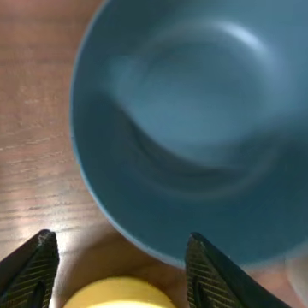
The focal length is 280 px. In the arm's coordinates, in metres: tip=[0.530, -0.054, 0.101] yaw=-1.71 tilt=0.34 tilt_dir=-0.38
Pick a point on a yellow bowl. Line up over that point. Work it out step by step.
Yellow bowl: at (120, 294)
Where the gripper would land: (110, 211)
Gap right in the picture ≈ 0.010 m
Gap up in the picture ≈ -0.068 m
Picture right, in the arm's axes = (cos(yaw), sin(yaw)) = (cos(-1.71), sin(-1.71)) = (-0.139, -0.990)
Picture up, in the arm's axes = (-sin(yaw), cos(yaw)) = (0.990, -0.139)
Move = gap right · picture right + gap up · picture up = 0.010 · (-0.139, -0.990) + (-0.068) · (0.990, -0.139) = (-0.069, 0.000) m
New position = tip + move = (0.530, -0.054) + (-0.069, 0.000) = (0.461, -0.054) m
Length of the move = √((-0.069)² + 0.000²) = 0.069 m
Lined up before moving (within 0.02 m)? 0.069 ≥ 0.02, so no
